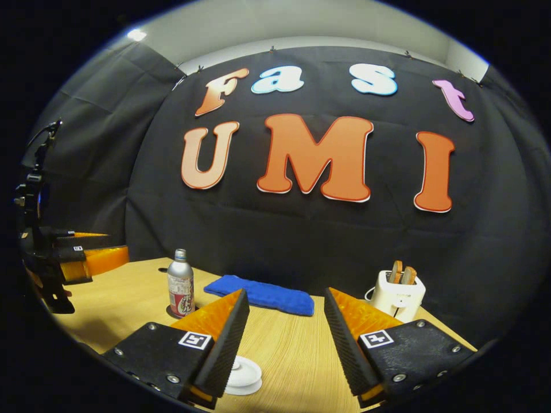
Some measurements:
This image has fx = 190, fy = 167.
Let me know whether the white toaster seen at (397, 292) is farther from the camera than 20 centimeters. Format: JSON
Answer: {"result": true}
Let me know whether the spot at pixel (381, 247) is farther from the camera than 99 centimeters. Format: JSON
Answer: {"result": false}
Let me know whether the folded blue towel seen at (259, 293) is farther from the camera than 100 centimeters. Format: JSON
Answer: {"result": false}
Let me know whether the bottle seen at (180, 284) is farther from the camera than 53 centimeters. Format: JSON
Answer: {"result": false}
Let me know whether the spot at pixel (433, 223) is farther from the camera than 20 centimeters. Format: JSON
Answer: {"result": true}
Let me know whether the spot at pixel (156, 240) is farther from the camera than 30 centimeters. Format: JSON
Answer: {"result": true}
